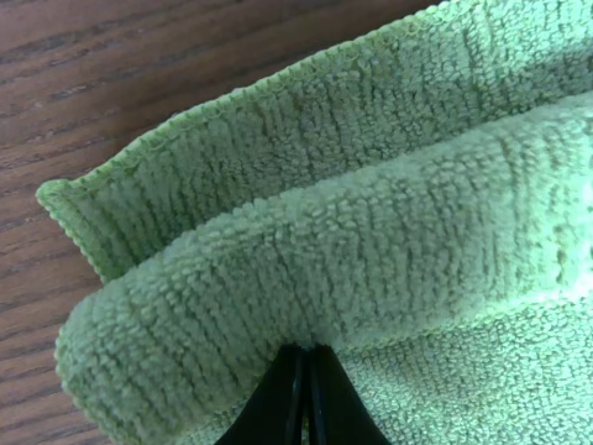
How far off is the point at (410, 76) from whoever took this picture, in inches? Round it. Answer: 3 in
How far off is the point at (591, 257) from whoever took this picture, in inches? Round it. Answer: 3 in
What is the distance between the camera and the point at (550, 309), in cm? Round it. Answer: 9 cm
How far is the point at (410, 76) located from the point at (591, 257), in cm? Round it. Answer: 5 cm
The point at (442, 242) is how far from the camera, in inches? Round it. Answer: 3 in
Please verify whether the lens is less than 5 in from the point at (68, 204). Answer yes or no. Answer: yes
